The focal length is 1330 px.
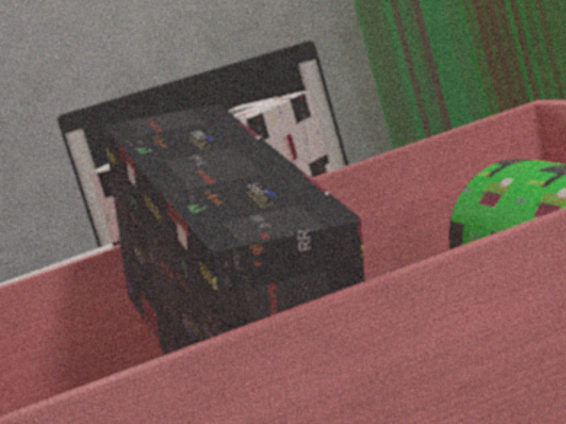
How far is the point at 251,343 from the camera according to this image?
47.5 cm

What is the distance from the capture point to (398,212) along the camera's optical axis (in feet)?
2.506

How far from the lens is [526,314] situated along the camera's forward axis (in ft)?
1.669

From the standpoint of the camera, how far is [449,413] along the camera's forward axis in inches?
19.77

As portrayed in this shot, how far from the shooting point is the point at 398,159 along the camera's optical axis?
76.1cm

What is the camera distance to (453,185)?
0.773m

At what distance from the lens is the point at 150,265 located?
60.9 cm

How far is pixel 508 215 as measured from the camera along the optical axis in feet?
2.009

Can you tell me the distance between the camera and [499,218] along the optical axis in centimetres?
61.8

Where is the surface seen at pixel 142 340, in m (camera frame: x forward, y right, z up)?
(0.723, -0.076, -0.070)
